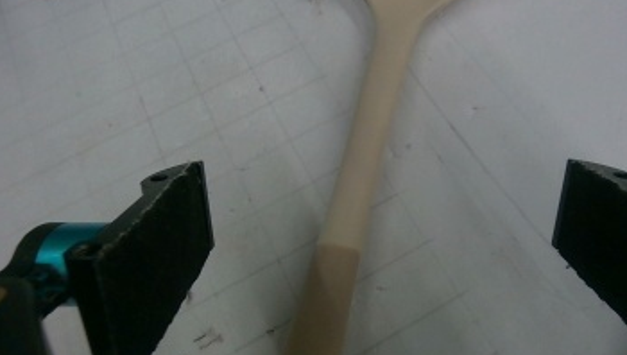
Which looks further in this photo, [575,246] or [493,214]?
[493,214]

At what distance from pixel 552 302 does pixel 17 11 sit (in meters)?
0.26

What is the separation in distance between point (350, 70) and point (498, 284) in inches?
3.77

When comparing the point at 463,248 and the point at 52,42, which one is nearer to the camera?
the point at 463,248

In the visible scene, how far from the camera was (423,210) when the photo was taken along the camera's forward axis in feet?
0.43

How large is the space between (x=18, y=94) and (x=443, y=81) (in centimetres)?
18.3

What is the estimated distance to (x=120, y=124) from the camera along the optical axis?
0.16 meters

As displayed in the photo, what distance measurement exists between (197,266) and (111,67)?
0.12 m

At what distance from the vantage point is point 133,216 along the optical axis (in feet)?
0.24

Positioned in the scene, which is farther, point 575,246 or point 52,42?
point 52,42

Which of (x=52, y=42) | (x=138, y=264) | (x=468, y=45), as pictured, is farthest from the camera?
(x=52, y=42)

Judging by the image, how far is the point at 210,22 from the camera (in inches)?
6.93

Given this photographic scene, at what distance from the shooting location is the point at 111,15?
0.19m

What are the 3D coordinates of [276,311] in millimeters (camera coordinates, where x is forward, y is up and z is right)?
(129, -43, -12)

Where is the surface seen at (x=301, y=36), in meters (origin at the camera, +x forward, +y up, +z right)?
(0.166, 0.061, -0.005)

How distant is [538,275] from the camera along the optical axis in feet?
0.39

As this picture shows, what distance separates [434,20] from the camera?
0.16m

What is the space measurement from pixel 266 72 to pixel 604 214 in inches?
5.02

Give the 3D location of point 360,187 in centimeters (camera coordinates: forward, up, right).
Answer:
(13.7, -0.3, 1.7)

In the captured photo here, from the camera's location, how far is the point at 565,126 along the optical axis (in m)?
0.14

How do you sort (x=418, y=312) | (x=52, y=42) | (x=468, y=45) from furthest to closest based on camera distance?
(x=52, y=42) → (x=468, y=45) → (x=418, y=312)

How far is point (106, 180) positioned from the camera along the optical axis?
0.15 meters

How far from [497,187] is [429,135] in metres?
0.03
